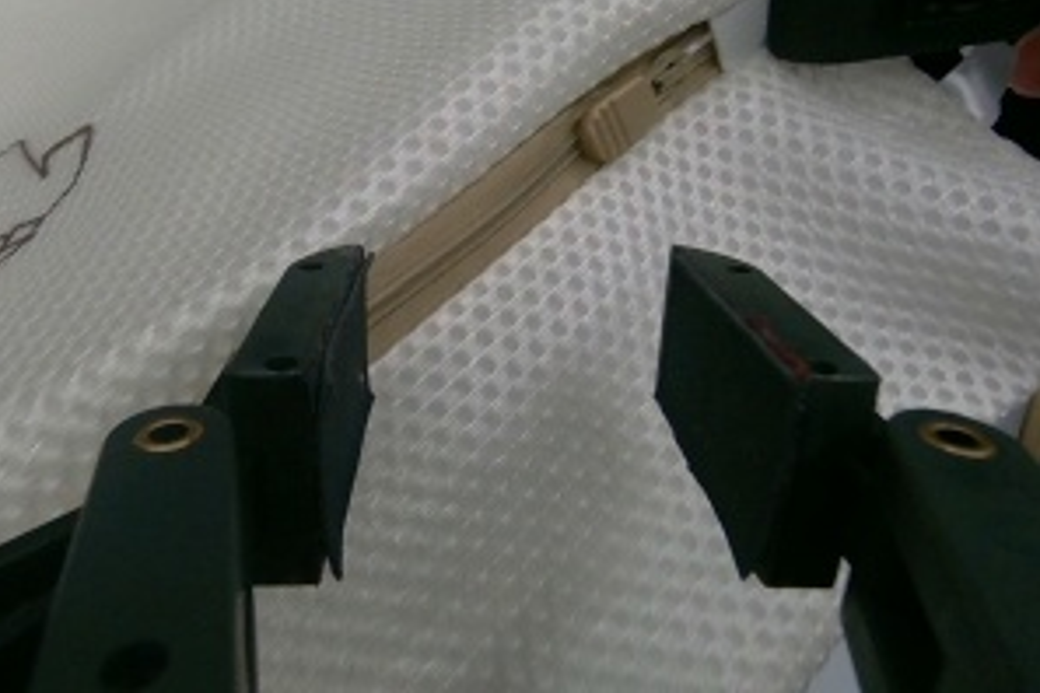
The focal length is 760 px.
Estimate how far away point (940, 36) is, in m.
0.12
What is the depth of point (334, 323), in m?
0.08
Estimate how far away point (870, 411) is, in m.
0.07
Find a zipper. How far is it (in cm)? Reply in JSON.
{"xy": [527, 197], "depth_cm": 13.0}
